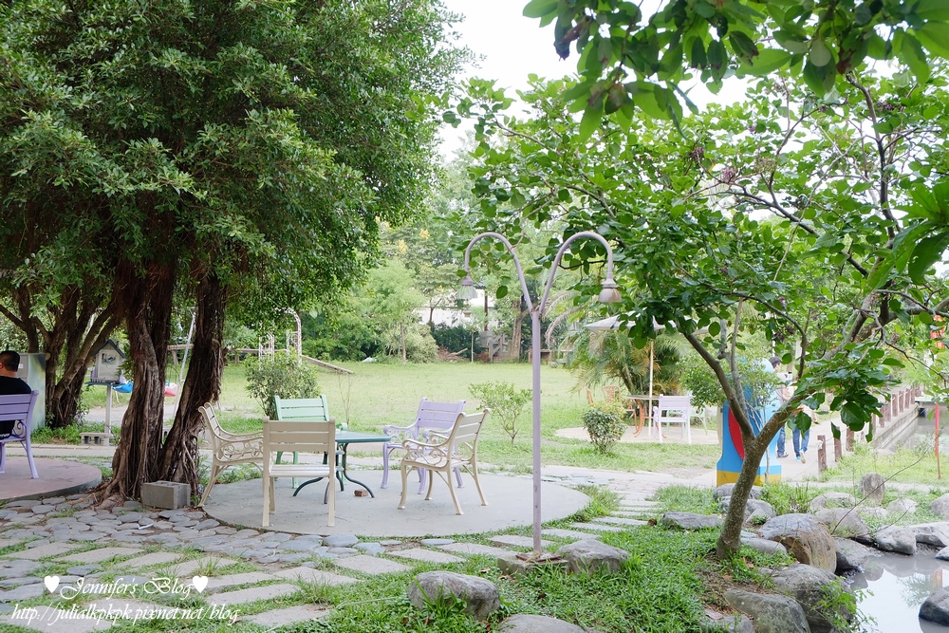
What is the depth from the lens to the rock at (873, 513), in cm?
1060.0
